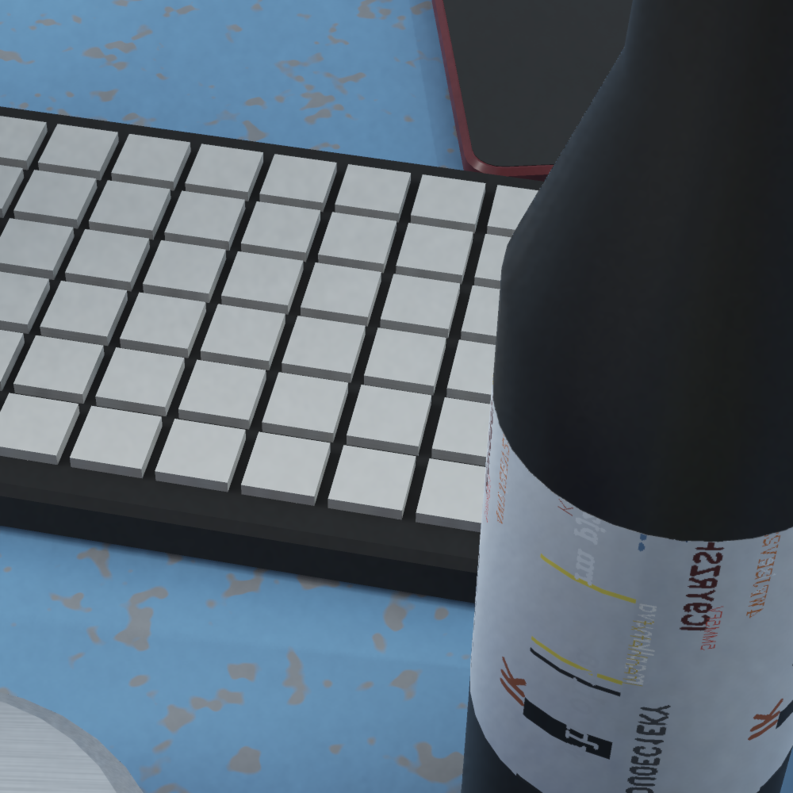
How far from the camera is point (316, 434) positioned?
44.5 cm

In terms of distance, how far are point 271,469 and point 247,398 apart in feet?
0.073

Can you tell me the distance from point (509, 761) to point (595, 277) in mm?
112

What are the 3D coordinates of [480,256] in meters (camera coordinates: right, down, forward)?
(0.020, -0.034, 0.486)

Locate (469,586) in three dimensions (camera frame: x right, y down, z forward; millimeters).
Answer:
(15, 40, 427)

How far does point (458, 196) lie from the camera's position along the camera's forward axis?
0.501m

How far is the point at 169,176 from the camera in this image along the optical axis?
0.504 m

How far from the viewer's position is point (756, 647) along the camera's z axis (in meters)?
0.316

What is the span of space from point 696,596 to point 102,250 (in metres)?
0.224

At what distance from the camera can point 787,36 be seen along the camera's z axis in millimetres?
249

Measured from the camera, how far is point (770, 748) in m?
0.345

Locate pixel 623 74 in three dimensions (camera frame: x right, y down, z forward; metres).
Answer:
(0.030, -0.043, 0.270)

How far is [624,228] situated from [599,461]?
0.037 metres

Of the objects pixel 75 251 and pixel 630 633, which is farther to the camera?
pixel 75 251

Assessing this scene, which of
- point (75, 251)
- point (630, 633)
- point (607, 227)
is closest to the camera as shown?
point (607, 227)

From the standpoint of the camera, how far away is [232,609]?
430 mm

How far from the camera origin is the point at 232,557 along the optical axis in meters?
0.435

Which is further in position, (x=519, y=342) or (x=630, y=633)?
(x=630, y=633)

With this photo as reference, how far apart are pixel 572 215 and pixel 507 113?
0.265 meters

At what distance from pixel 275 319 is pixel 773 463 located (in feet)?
0.668

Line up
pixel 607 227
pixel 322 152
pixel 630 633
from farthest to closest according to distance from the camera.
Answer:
pixel 322 152
pixel 630 633
pixel 607 227

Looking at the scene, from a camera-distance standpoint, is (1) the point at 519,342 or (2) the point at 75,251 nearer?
(1) the point at 519,342

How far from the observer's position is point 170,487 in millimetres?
436
